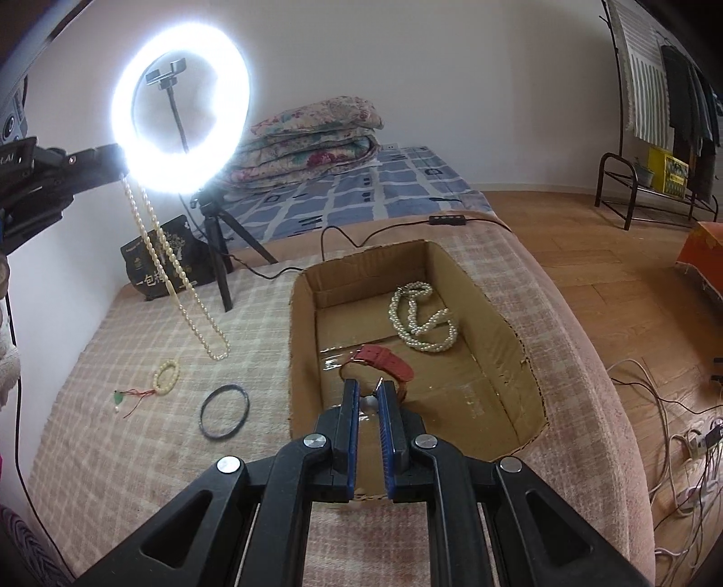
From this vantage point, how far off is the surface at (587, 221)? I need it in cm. approx. 105.7 centimeters
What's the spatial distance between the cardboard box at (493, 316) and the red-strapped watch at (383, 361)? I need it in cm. approx. 10.3 centimeters
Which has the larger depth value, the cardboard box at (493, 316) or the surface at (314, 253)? the surface at (314, 253)
